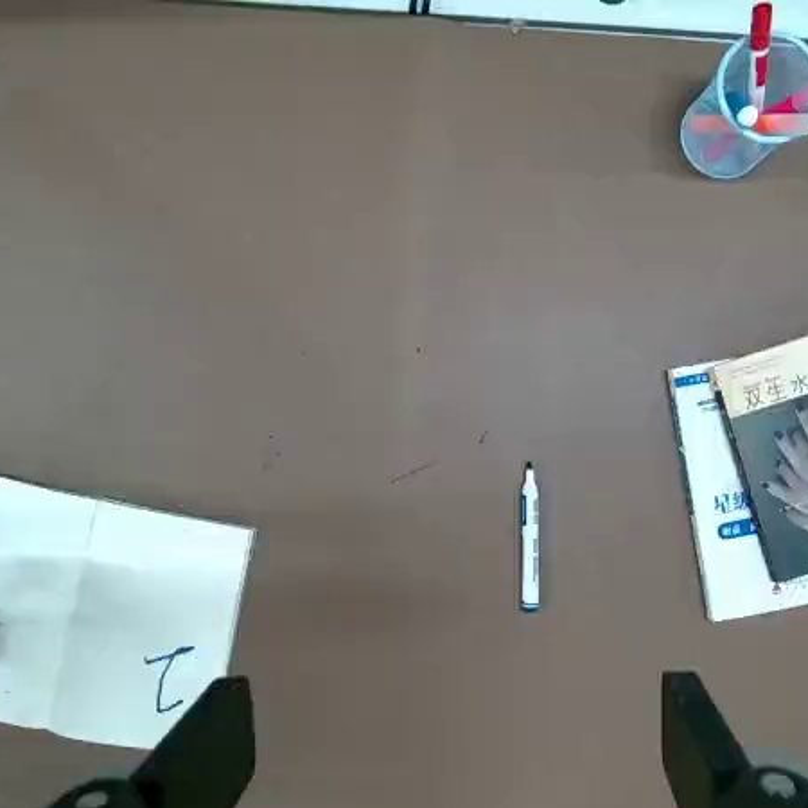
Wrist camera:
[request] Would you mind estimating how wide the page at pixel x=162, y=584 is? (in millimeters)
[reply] 141 millimeters
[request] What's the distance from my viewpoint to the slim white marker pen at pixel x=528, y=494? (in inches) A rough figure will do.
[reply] 25 inches
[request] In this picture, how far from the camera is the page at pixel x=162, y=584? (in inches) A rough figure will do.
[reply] 24 inches
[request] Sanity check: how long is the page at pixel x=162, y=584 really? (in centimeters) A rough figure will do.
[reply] 21 centimeters
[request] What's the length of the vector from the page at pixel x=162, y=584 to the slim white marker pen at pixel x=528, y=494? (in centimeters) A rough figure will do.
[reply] 34 centimeters
